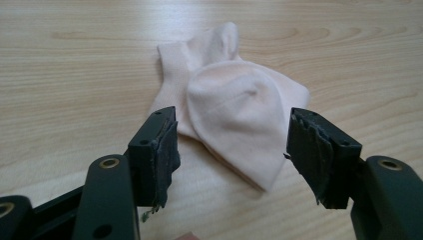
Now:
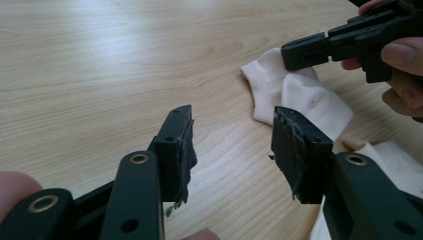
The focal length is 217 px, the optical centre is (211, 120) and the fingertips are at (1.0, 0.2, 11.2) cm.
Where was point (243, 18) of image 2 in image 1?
[333, 4]
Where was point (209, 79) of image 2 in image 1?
[290, 61]
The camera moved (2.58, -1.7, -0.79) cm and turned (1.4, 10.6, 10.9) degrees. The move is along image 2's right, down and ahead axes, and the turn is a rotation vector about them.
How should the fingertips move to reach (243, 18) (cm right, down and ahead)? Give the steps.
In image 1: (333, 4)
Lens distortion: small
Without the rotation = (333, 4) rotated by (-1.4, -10.6, -10.9) degrees = (263, 3)
Shift in x = 263 − 243 = 20 px
Pixels from centre = 263 − 211 = 52 px
Depth = (focal length × move right − pixels from centre × move ahead) / shift = (217 × 2.58 − 52 × (-0.79)) / 20 = (559.86 − (-41.08)) / 20 = 600.94 / 20 = 30.0 cm
Right of the camera = (x − centre x) × depth / focal length = (243 − 211) × 30.0 / 217 = 4.4 cm
Down from the camera = (y − centre y) × depth / focal length = (18 − 120) × 30.0 / 217 = -14.1 cm
From the fingertips = (right, down, depth) − fingertips = (4.4, -14.1, 30.0) − (1.0, 0.2, 11.2) = (3.4, -14.3, 18.8) cm
Would closing now pinch that exact spot? no
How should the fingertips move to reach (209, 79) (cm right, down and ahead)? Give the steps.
In image 1: (290, 61)
Lens distortion: small
Without the rotation = (290, 61) rotated by (-1.4, -10.6, -10.9) degrees = (236, 60)
Shift in x = 236 − 209 = 27 px
Pixels from centre = 236 − 211 = 25 px
Depth = (focal length × move right − pixels from centre × move ahead) / shift = (217 × 2.58 − 25 × (-0.79)) / 27 = (559.86 − (-19.75)) / 27 = 579.61 / 27 = 21.5 cm
Right of the camera = (x − centre x) × depth / focal length = (209 − 211) × 21.5 / 217 = -0.2 cm
Down from the camera = (y − centre y) × depth / focal length = (79 − 120) × 21.5 / 217 = -4.1 cm
From the fingertips = (right, down, depth) − fingertips = (-0.2, -4.1, 21.5) − (1.0, 0.2, 11.2) = (-1.2, -4.3, 10.3) cm
Would closing now pinch that exact spot? no
